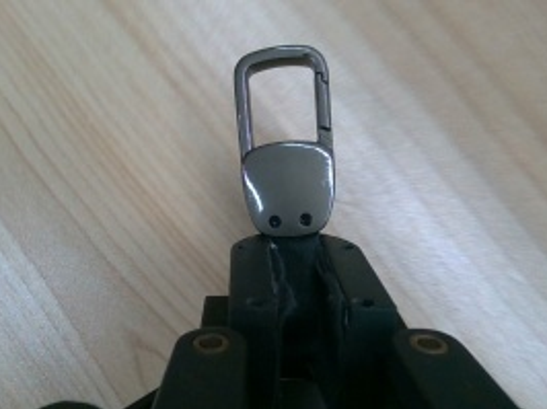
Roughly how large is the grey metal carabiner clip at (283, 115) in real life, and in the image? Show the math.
Real span: about 3.4 cm
Edges: (279, 48), (291, 235)
Apparent span = sqrt((291 - 279)^2 + (235 - 48)^2) = 187 px
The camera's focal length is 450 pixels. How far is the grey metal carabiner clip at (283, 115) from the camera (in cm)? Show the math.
Depth = focal length * real span / apparent span = 450 * 3.4 / 187 = 8.2 cm
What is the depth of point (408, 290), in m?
0.130
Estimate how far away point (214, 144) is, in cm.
13.3
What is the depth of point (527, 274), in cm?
12.9
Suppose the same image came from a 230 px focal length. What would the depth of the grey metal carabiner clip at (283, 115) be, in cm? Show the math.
Depth = focal length * real span / apparent span = 230 * 3.4 / 187 = 4.2 cm
